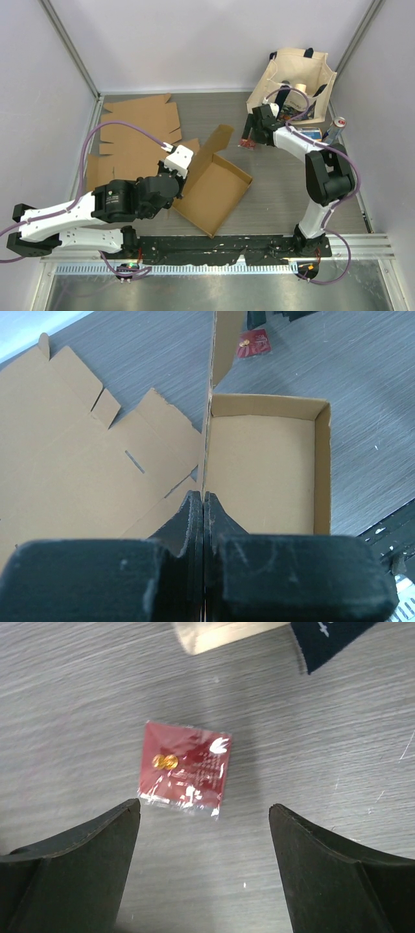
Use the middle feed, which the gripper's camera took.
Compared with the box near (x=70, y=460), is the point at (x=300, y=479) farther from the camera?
No.
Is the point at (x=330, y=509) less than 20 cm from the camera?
No.
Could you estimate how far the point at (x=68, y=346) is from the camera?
55.6 cm.
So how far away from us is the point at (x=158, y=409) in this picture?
49.3 cm.
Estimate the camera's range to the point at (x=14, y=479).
48.6 cm.
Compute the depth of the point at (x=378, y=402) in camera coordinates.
44.8 cm.
